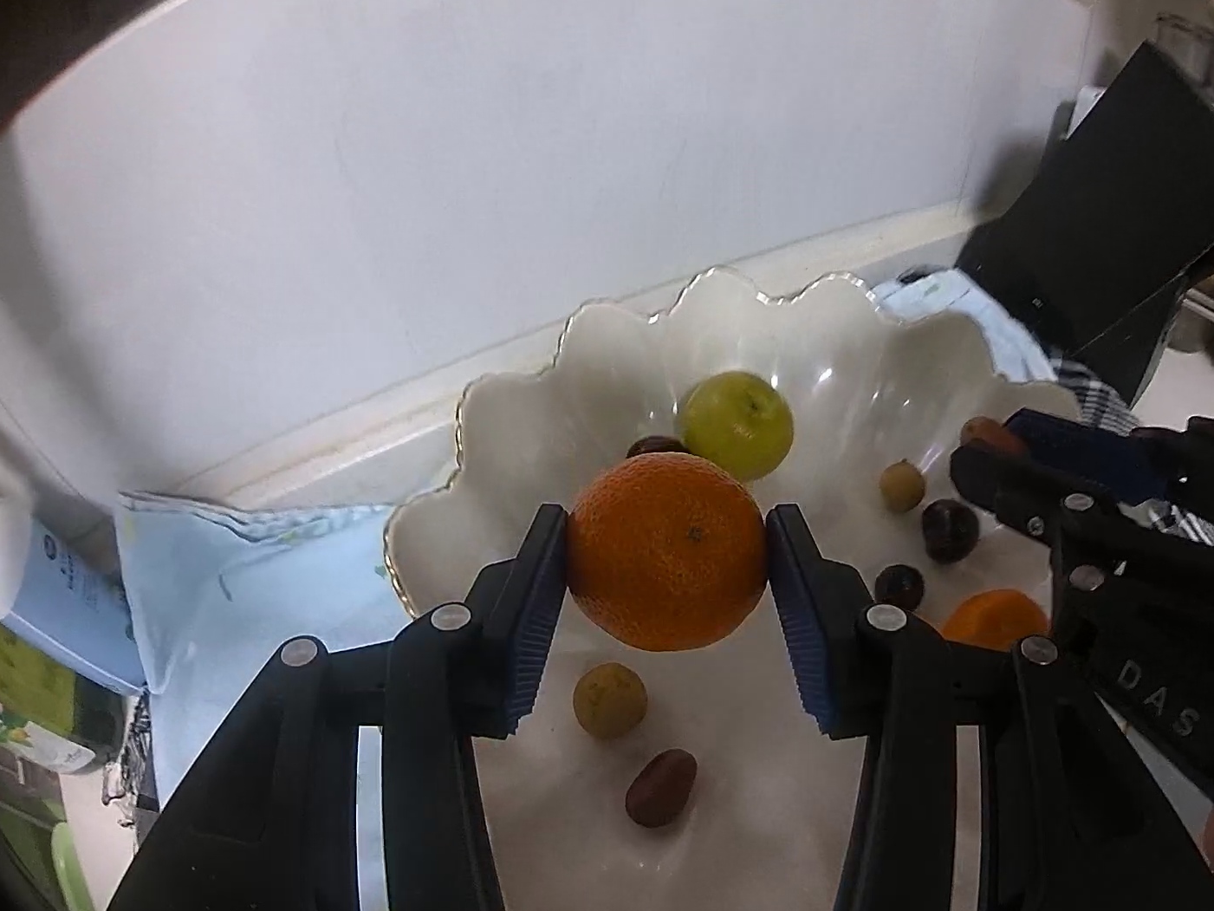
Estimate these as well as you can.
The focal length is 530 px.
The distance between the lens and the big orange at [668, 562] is 99 millimeters.
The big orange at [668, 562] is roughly 44 millimeters across.
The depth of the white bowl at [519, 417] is 205 millimeters.
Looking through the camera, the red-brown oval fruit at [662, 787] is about 139 millimeters away.
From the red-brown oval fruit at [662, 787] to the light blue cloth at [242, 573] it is 219 millimeters.
